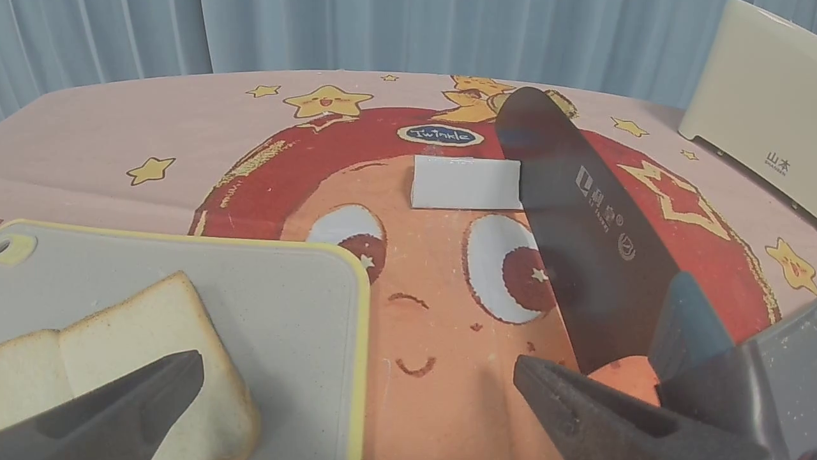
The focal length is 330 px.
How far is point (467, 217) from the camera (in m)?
0.166
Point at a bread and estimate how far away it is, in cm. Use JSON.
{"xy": [176, 317], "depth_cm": 11.1}
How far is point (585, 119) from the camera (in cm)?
28.1
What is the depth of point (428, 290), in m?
0.131
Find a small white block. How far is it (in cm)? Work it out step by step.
Position in the image: (444, 184)
Edge pixels: (466, 209), (467, 157)
Size in pixels = sqrt((467 - 466)**2 + (209 - 157)**2) = 52 px
Actual size ~ 2.7 cm
Distance = focal length * actual size / size in pixels = 330 * 2.7 / 52 = 17.1 cm
